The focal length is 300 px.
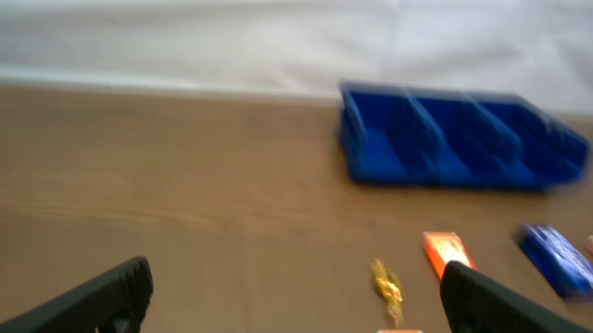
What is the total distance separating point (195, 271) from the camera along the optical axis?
0.914 ft

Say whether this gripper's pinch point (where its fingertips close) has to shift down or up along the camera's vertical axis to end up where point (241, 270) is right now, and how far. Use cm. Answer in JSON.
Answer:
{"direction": "down", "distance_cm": 6.2}

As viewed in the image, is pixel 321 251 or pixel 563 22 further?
pixel 563 22

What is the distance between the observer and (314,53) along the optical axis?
0.543 metres

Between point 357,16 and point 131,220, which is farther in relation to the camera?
point 357,16

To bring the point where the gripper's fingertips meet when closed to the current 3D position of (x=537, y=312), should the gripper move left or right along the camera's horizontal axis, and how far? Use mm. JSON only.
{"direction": "right", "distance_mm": 52}

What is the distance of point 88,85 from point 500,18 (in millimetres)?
769

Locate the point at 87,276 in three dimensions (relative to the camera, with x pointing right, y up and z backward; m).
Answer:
(-0.181, -0.097, -0.266)

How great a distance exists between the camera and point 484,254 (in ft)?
1.049

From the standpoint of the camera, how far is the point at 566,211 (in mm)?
396

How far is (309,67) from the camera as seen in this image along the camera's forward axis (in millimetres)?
558

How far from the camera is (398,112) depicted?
17.92 inches

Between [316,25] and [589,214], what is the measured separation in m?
0.482

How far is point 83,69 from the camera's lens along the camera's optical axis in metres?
0.561

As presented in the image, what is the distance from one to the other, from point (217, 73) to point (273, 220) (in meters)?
0.348

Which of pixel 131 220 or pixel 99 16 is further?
pixel 99 16

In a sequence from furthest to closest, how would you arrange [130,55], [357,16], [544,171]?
[130,55] > [357,16] > [544,171]

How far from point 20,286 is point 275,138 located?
35.1cm

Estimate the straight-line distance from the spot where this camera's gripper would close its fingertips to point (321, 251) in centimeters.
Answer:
22.1

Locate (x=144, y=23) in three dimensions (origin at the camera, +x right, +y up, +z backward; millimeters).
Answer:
(-253, 250, -517)

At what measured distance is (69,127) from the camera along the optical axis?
47.5 cm

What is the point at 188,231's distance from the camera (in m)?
0.318

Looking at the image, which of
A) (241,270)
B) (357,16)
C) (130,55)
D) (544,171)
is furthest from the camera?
(130,55)

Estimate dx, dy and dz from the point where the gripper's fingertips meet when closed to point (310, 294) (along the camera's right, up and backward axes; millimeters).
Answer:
(19, -79, -172)

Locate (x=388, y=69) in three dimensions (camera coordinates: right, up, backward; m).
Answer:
(0.185, 0.183, -0.562)

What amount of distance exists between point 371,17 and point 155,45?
384mm

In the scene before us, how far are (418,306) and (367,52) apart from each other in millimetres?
434
